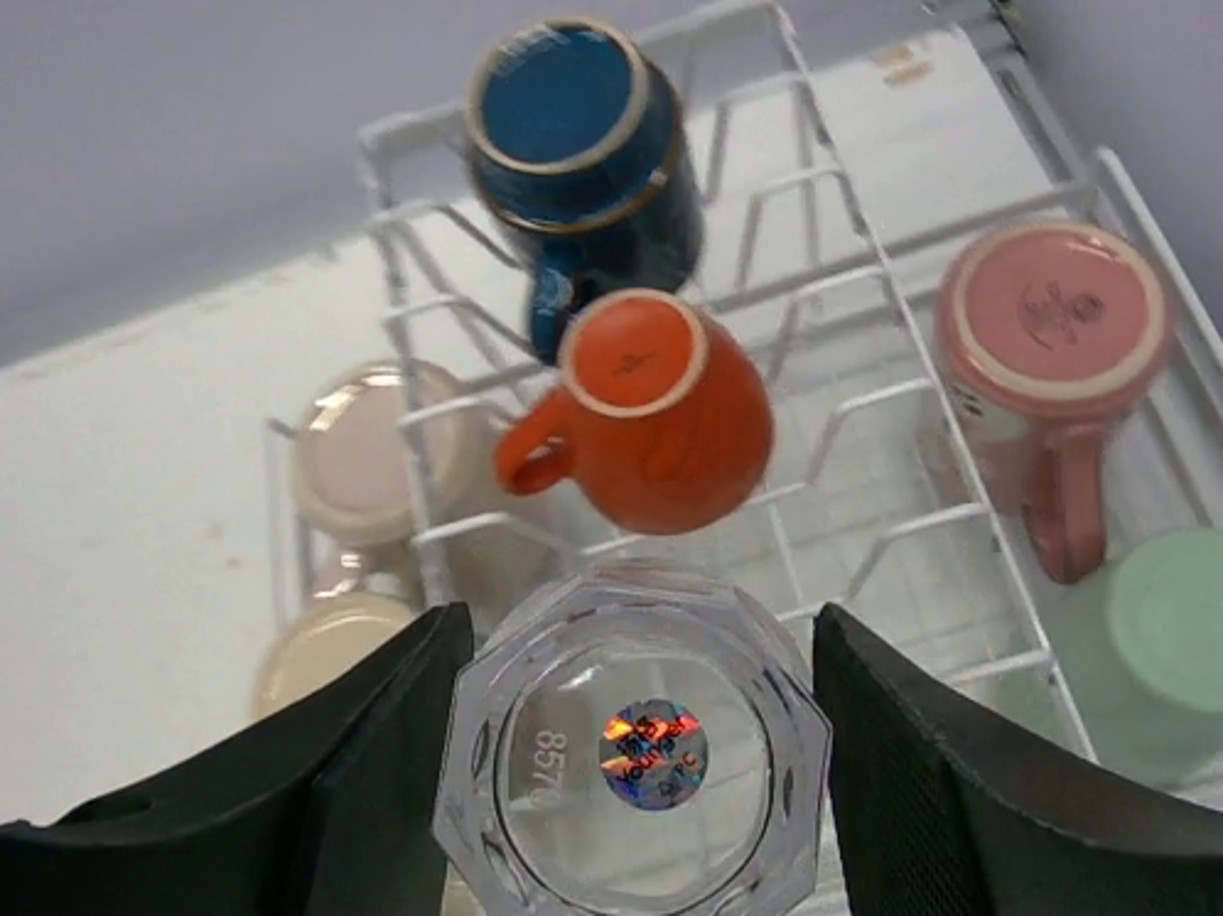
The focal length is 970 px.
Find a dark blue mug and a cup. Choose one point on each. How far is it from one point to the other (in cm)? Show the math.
Dark blue mug: pixel (580, 168), depth: about 25.1 cm
Cup: pixel (656, 421), depth: about 24.6 cm
Gap across the image: about 6.9 cm
Depth gap = 25.1 - 24.6 = 0.5 cm
Distance = sqrt(gap across the image^2 + depth gap^2) = sqrt(6.9^2 + 0.5^2) = 6.9 cm
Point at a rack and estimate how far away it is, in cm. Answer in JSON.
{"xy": [853, 526], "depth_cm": 50.9}
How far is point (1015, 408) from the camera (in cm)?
35.4
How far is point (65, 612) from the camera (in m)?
0.59
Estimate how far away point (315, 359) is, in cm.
62.2
